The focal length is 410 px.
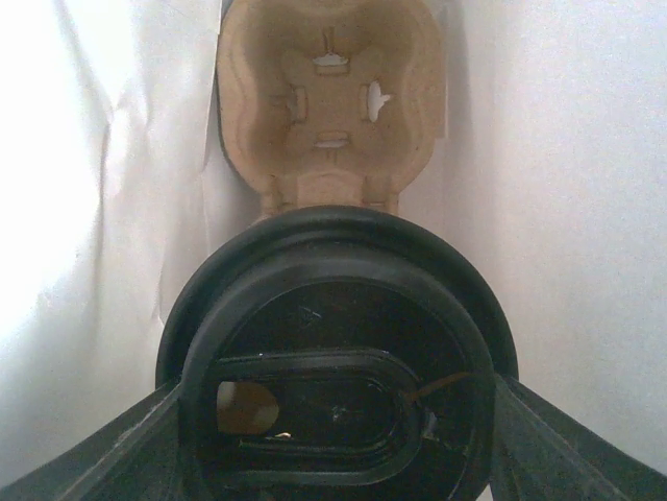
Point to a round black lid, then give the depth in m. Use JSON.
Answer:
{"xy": [339, 355], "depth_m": 0.085}

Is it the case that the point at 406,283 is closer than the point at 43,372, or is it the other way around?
the point at 406,283

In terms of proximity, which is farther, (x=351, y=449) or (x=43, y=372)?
(x=43, y=372)

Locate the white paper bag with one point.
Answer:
(562, 157)

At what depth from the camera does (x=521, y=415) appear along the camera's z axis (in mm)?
71

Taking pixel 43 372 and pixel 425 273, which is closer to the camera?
pixel 425 273

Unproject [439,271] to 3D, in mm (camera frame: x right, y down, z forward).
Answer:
(26, 5, 98)

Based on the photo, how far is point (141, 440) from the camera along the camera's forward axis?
6.5 cm

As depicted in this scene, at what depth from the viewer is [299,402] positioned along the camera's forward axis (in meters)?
0.088

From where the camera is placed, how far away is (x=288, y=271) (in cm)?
8.3

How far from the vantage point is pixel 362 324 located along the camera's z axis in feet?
0.283

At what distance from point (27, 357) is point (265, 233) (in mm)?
137

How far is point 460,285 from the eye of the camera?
98mm

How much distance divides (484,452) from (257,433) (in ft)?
0.159

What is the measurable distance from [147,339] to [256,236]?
140 mm

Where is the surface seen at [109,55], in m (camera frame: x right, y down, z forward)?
(-0.095, -0.084, 0.174)

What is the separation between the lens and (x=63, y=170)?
0.167 metres

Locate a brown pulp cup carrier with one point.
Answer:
[329, 104]

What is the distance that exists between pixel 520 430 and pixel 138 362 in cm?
18.6

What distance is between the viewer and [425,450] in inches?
3.45
